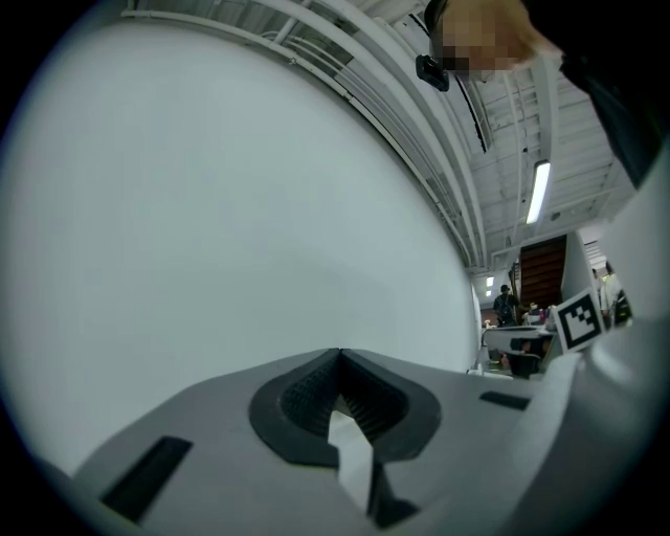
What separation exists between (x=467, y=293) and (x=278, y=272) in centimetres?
369.5

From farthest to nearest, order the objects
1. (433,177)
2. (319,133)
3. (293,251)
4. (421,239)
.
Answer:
(433,177), (421,239), (319,133), (293,251)

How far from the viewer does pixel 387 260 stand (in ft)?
2.035

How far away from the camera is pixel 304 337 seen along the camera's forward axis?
0.311 meters

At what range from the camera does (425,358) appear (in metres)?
0.707

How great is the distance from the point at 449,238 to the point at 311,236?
8.190 feet

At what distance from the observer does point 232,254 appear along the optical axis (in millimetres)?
257

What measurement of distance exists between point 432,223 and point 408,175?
1.795 feet

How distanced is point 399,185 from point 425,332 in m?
0.963

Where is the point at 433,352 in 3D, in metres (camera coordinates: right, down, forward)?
(0.595, 0.524, 0.808)

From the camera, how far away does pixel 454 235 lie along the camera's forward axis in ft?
7.547

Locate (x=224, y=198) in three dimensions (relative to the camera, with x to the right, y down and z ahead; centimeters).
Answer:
(-22.4, -13.7, 26.3)

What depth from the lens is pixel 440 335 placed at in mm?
939

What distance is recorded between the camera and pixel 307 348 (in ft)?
1.015

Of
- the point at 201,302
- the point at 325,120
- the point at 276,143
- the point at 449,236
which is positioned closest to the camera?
the point at 201,302

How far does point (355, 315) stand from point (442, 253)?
147.7cm

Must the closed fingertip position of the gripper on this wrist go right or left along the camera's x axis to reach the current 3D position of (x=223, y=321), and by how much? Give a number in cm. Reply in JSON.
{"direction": "left", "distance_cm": 19.6}

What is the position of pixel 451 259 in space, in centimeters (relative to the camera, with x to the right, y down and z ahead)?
(154.2, -10.3, 184.4)

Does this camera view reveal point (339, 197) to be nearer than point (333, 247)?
No

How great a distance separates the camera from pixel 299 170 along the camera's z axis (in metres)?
0.419

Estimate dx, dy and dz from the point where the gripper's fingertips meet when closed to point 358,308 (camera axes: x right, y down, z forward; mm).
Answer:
(55, 66, 331)

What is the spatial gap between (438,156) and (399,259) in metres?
1.121

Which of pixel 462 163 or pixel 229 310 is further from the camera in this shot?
pixel 462 163

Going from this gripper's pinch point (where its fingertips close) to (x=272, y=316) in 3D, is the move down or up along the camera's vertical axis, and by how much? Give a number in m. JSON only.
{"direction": "down", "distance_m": 0.042}

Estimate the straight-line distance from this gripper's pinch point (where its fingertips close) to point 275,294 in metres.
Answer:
0.225

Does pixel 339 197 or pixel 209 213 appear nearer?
pixel 209 213

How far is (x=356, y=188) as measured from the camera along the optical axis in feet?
1.958
